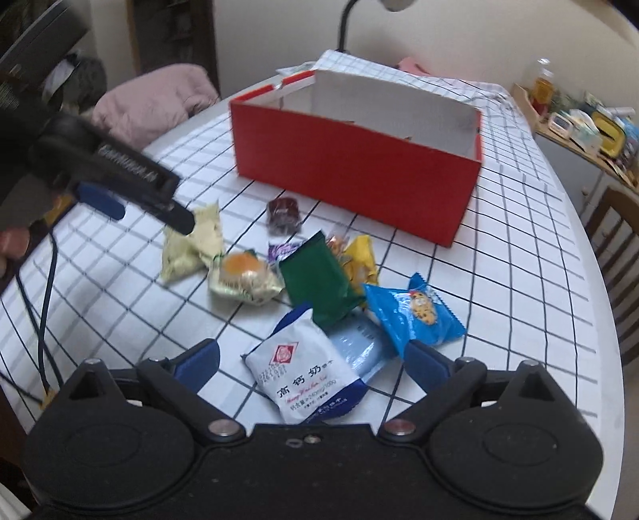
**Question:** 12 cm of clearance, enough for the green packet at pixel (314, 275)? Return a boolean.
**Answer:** true

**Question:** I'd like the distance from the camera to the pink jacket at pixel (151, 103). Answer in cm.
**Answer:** about 83.3 cm

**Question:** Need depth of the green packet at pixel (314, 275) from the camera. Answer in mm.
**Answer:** about 241 mm

